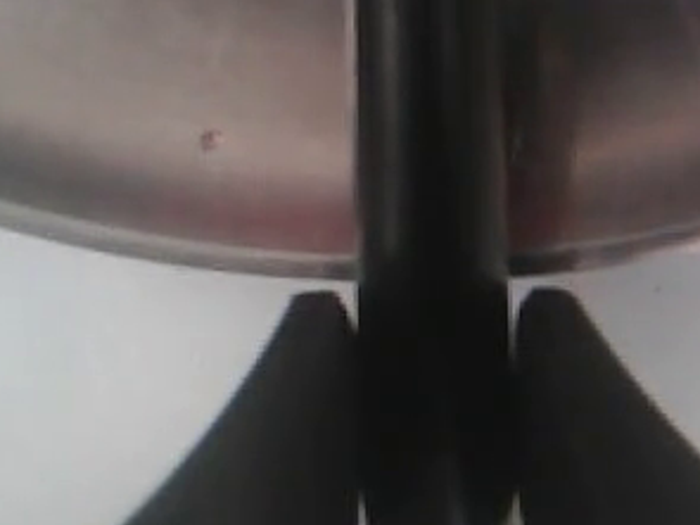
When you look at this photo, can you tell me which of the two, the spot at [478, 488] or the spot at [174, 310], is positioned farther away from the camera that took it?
The spot at [174, 310]
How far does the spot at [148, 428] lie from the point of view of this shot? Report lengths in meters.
0.169 meters
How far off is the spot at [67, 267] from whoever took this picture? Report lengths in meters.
0.158 meters
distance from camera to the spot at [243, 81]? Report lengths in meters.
0.134 meters
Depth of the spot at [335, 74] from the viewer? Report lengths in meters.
0.131 meters
